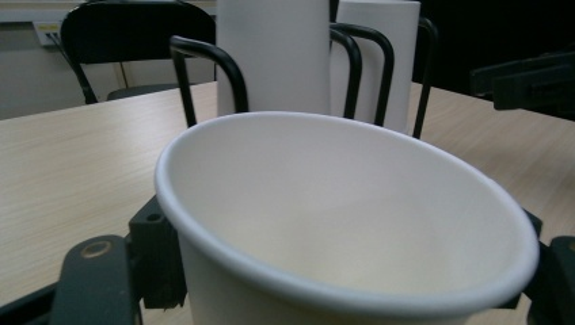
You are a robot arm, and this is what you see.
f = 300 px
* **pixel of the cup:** (339, 224)
